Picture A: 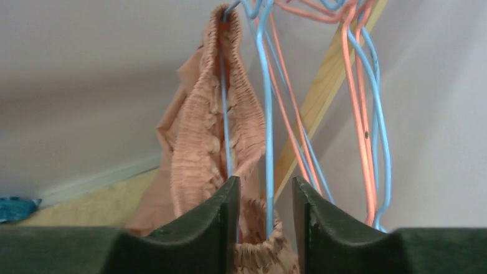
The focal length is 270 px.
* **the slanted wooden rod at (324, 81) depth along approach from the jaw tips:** 5.3 inches
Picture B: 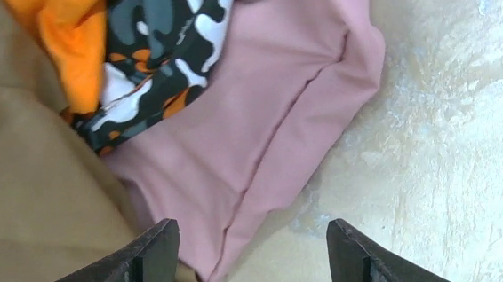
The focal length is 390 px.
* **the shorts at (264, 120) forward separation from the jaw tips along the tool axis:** 3.8 inches
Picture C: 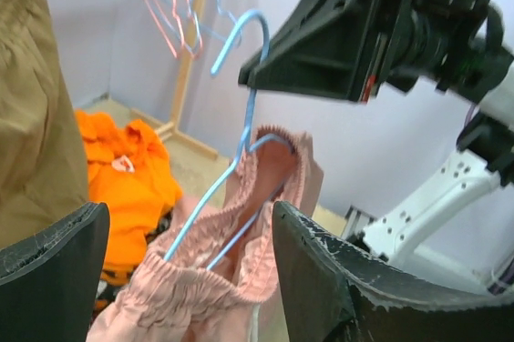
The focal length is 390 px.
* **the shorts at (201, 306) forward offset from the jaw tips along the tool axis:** 0.8 inches
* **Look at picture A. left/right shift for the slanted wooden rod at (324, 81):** right 2.1 inches
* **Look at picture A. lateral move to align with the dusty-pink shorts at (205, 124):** left 1.8 inches
